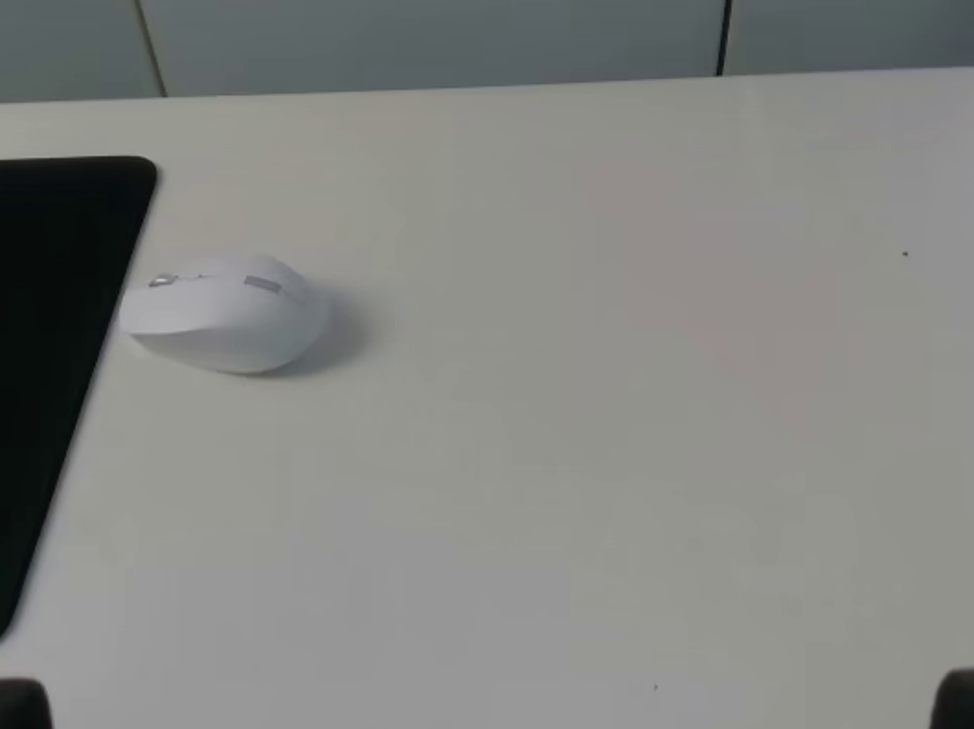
Query: Determine whether the mouse is narrower than 3 inches.
Result: Yes.
Query: How long is the mouse in reality, in inches? A rough figure will do. Just the number.
Result: 4
Query: Could you estimate how far the mouse is from the camera, in inches? A rough figure will do. Just the number.
Result: 20
